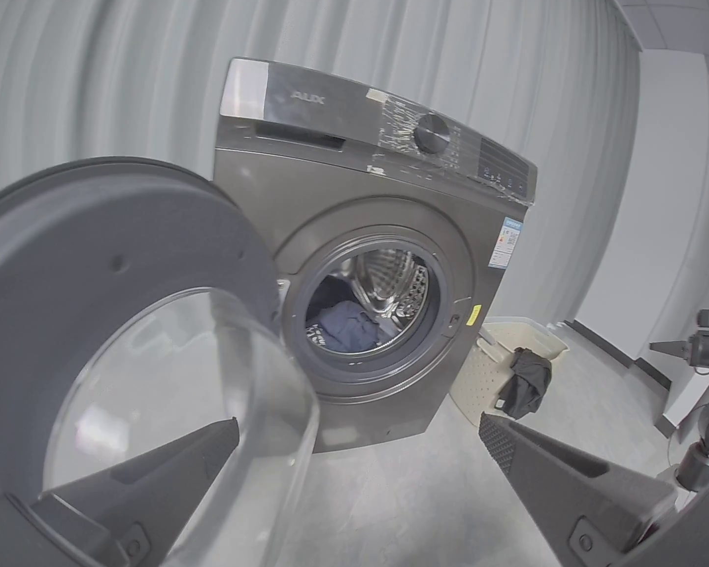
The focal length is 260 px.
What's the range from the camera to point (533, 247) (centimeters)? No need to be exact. 135cm
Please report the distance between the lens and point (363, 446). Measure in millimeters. 677mm
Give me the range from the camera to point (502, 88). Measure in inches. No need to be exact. 34in
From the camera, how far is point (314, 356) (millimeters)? 481mm
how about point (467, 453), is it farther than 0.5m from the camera yes
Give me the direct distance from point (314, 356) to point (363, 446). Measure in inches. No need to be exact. 16in
